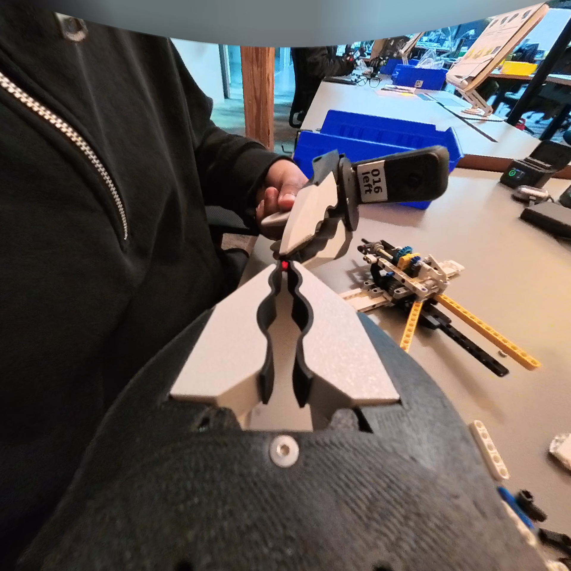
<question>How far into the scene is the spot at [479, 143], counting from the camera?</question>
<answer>70.5 centimeters</answer>
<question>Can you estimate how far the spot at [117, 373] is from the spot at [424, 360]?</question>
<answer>29.0 centimeters</answer>
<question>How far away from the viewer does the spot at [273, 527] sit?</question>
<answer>4.0 centimeters</answer>
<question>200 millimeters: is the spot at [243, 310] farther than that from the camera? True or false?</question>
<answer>false</answer>
